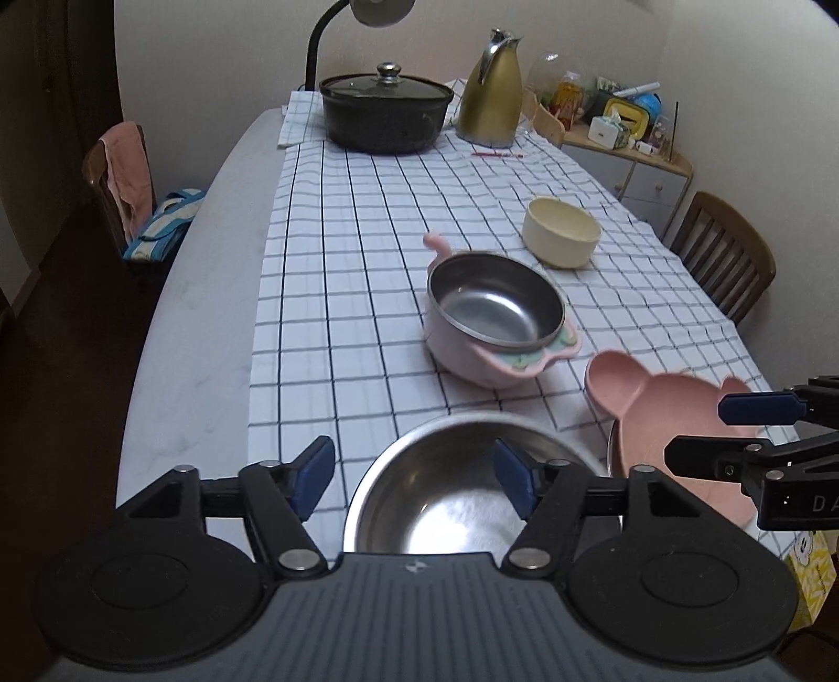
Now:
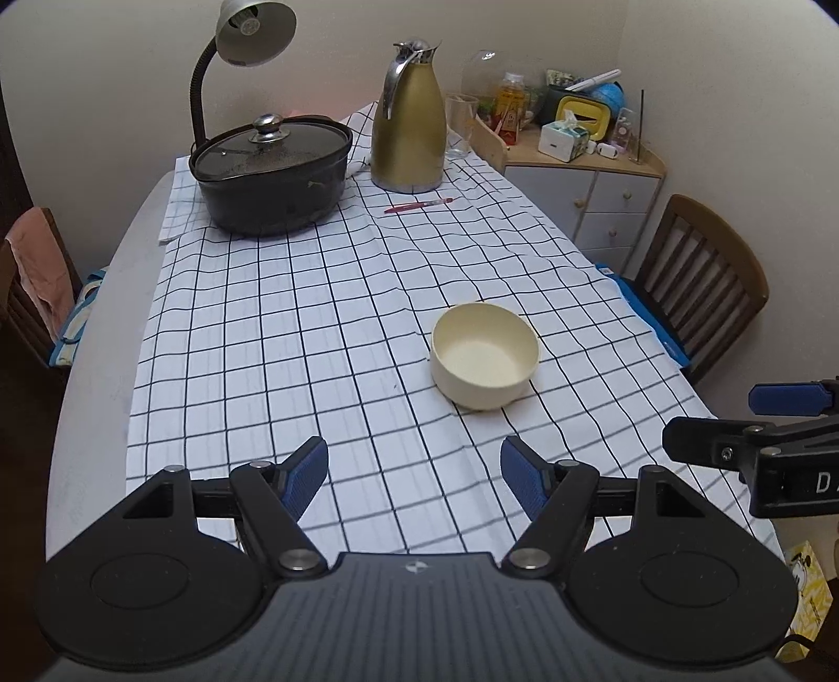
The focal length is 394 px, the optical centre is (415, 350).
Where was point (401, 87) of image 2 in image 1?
[493, 63]
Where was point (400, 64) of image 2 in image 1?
[494, 45]
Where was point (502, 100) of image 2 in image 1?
[561, 93]
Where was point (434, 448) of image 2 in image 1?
hidden
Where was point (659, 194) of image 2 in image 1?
[686, 191]
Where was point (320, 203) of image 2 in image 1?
[425, 135]
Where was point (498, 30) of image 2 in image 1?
[560, 37]
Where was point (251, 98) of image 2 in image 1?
[350, 61]
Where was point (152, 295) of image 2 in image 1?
[278, 176]
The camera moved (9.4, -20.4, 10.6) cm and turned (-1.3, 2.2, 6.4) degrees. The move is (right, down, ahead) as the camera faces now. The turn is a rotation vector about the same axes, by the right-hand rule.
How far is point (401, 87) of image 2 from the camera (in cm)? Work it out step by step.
Match in image 1: (493, 63)
Lens distortion: too large to triangulate
Estimated depth ≈ 54.8 cm
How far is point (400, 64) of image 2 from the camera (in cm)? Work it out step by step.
Match in image 1: (494, 45)
Lens distortion: too large to triangulate
Estimated depth ≈ 50.8 cm
